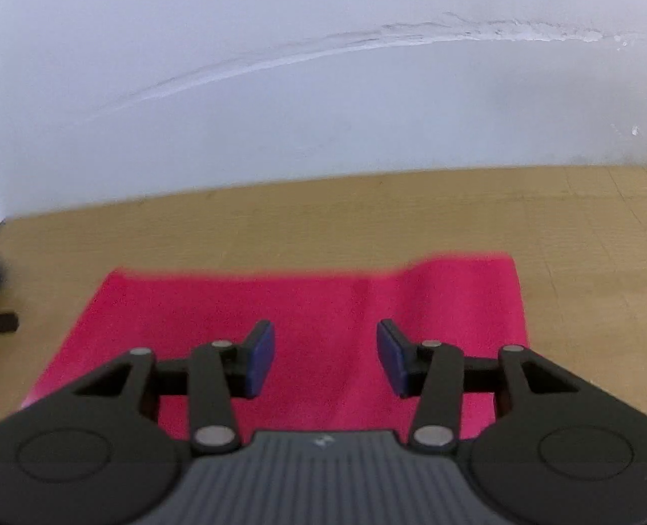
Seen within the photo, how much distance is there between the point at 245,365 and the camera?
0.100 meters

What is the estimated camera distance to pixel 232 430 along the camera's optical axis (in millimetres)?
62

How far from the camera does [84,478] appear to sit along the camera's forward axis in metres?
0.043

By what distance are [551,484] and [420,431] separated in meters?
0.026

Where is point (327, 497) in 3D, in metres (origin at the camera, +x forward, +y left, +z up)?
(0.045, 0.000, -0.033)

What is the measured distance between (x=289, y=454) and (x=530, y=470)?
4.0cm

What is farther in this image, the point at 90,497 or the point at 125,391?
the point at 125,391

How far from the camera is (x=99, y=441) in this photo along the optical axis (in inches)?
2.03

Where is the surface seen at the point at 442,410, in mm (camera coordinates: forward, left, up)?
(69, -24, -30)

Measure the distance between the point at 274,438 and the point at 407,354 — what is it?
5.6 centimetres

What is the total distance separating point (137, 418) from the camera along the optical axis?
61 mm

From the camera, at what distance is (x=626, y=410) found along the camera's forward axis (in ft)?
0.182

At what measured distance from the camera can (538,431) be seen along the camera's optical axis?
0.055 metres

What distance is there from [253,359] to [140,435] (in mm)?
50

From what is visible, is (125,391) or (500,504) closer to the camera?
(500,504)

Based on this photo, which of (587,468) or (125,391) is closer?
(587,468)

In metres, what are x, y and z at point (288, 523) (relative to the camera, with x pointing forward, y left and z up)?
(0.040, 0.005, -0.034)

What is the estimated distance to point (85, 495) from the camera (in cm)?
4.0

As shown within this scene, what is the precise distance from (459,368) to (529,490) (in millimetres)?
47

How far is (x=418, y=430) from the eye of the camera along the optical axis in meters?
0.062
